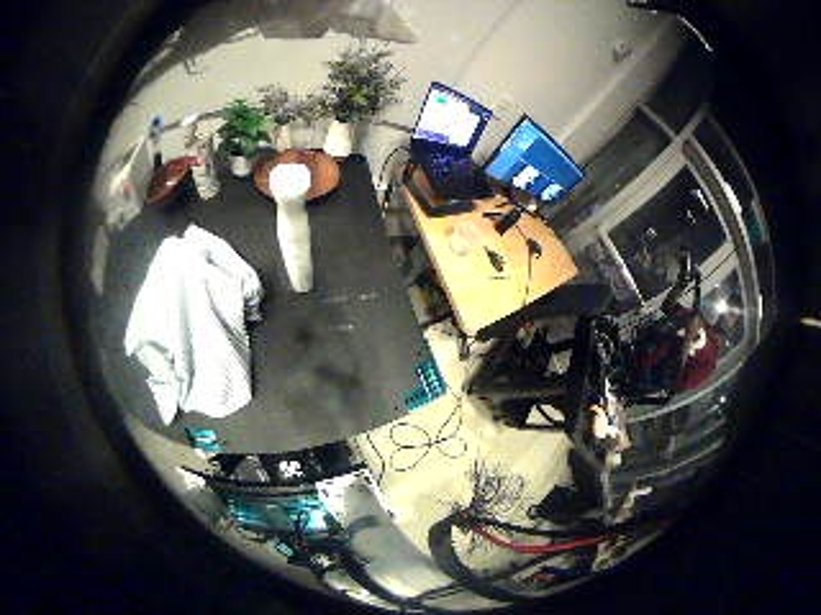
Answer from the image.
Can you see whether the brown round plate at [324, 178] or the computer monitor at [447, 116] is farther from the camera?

The computer monitor

